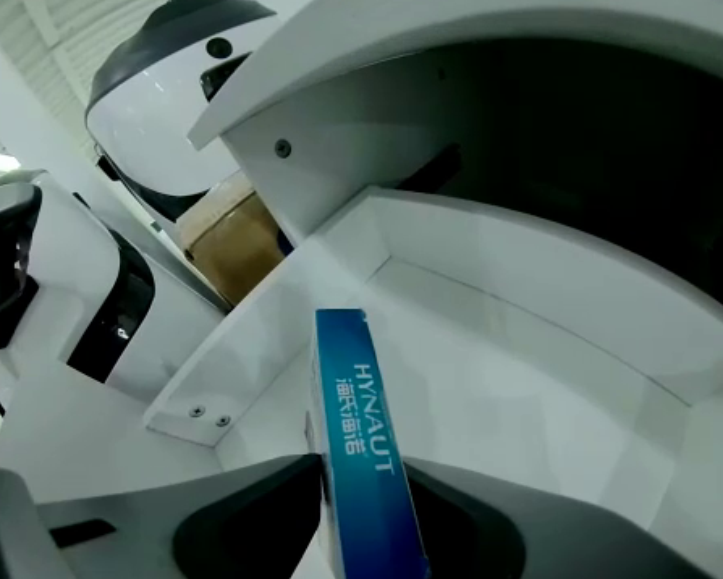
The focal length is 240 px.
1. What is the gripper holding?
A slim blue box labelled HYNAUT
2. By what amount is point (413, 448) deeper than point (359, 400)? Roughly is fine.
55 mm
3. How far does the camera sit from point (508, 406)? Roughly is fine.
142 mm
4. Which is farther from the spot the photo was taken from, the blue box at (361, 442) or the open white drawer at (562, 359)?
the open white drawer
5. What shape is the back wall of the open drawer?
The back wall is curved, bending in a gentle arc.
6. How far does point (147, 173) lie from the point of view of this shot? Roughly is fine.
408 mm
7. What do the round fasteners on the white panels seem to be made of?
They seem to be made of metal.
